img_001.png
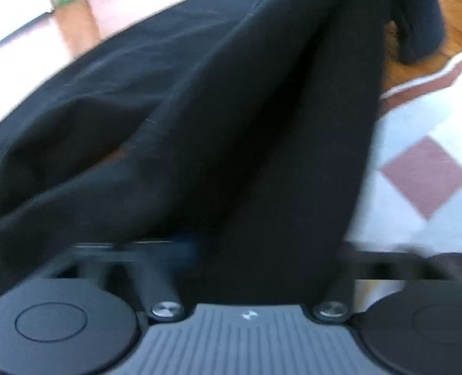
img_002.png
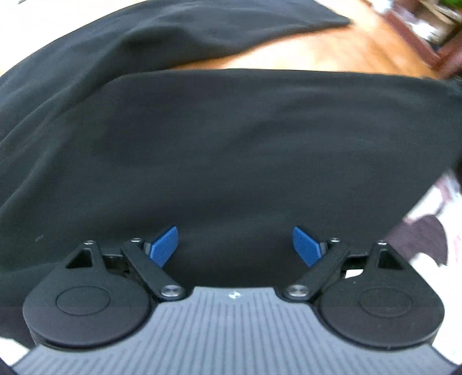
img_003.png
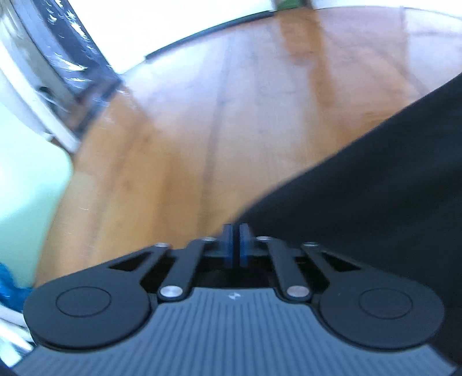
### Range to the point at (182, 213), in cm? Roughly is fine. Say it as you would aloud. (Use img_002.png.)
Seventeen centimetres.

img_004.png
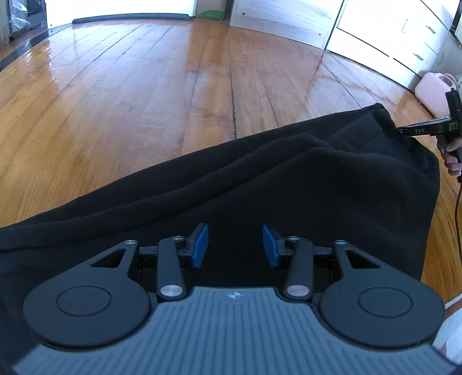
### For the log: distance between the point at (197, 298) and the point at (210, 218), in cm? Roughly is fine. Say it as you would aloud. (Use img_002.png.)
Eleven centimetres.

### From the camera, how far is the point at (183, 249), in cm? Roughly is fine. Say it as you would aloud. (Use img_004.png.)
Ten centimetres.

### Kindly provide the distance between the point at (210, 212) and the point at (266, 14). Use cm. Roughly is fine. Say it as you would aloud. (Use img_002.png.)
Forty-three centimetres.

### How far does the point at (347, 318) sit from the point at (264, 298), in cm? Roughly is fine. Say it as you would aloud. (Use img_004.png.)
Three centimetres.

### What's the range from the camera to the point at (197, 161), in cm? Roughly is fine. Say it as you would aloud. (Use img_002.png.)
Eighteen centimetres.

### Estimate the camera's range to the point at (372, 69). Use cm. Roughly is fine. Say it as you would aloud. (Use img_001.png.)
Nine centimetres.

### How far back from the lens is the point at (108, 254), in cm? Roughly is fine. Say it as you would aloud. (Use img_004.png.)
Eight centimetres.

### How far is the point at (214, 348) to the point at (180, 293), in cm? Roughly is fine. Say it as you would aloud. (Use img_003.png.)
Two centimetres.

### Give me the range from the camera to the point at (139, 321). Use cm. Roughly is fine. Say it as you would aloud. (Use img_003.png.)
Five centimetres.

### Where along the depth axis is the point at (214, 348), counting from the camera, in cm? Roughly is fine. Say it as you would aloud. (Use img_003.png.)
Four centimetres.

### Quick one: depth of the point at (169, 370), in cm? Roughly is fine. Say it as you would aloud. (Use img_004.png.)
Three centimetres.

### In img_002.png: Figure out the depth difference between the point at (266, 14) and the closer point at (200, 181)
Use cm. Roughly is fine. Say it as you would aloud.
Fifteen centimetres.

